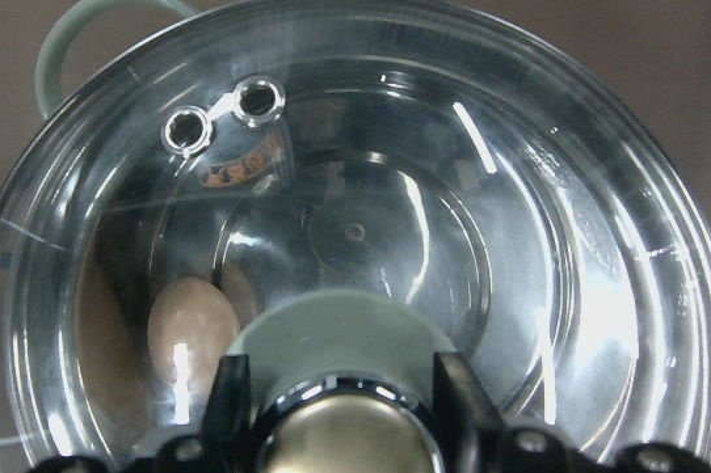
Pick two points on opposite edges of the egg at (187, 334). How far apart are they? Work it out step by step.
True span ≈ 4.5 cm
Opposite edges: (165, 382), (211, 285)
Span in the image = sqrt((211 - 165)^2 + (382 - 285)^2) = 107 px
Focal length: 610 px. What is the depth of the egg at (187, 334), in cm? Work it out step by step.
Distance = focal length * true span / span in the image = 610 * 4.5 / 107 = 25.7 cm
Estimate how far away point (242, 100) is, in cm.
22.7
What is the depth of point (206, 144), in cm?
23.7
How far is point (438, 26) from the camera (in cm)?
19.5
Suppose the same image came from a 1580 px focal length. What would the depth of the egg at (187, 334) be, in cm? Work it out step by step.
Distance = focal length * true span / span in the image = 1580 * 4.5 / 107 = 66.4 cm
